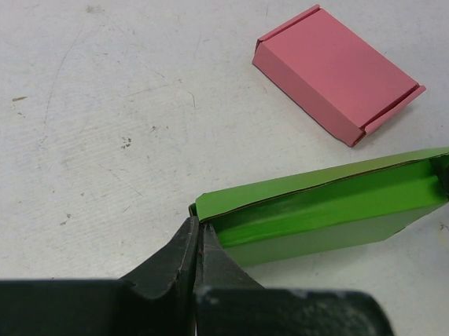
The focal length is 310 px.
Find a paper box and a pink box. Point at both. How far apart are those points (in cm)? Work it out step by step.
Paper box: at (351, 204), depth ≈ 15.7 cm
Pink box: at (341, 82), depth ≈ 26.4 cm
Difference in the image plane ≈ 10.9 cm
Depth difference = 26.4 - 15.7 = 10.7 cm
Distance = sqrt(difference in the image plane^2 + depth difference^2) = sqrt(10.9^2 + 10.7^2) = 15.3 cm
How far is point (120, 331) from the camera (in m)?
0.036
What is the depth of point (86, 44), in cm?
30.5
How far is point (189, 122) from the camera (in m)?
0.272
